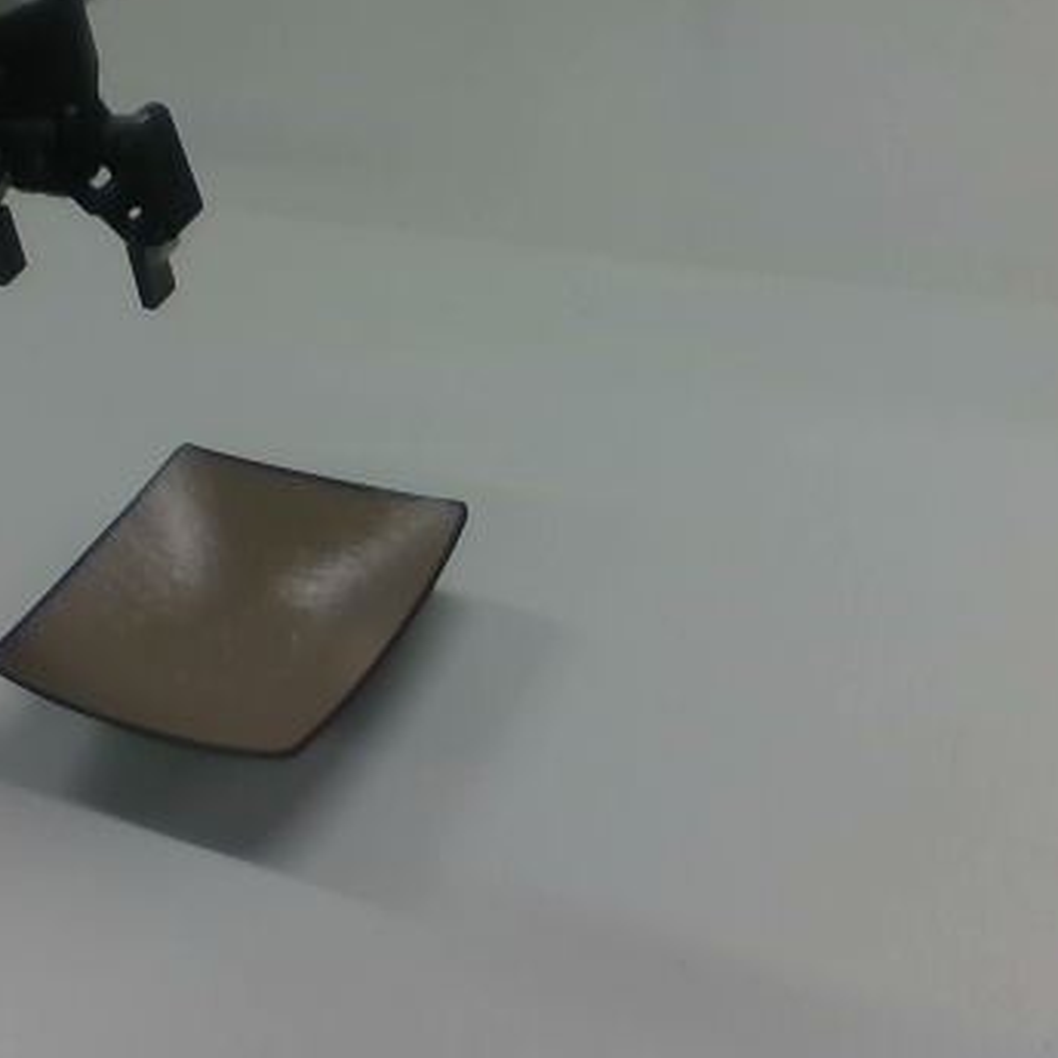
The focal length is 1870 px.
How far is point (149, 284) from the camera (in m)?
0.892
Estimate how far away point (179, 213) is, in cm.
86.7
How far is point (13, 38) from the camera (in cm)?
81.5
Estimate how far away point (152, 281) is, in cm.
89.4
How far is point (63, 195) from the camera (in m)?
0.882
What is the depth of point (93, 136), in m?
0.852
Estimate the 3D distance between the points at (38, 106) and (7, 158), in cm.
5.4
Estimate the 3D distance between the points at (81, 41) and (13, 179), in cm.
8.6
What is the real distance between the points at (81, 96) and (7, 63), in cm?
4.1
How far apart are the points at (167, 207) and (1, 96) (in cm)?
9.0
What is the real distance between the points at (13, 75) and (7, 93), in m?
0.009
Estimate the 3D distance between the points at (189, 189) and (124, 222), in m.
0.034
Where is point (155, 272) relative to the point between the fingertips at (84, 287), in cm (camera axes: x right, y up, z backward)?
3.9, 0.7, 4.1
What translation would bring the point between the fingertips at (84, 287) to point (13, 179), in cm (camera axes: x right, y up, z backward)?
-2.9, 5.1, 3.9
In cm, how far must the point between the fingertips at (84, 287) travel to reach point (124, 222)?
7.1
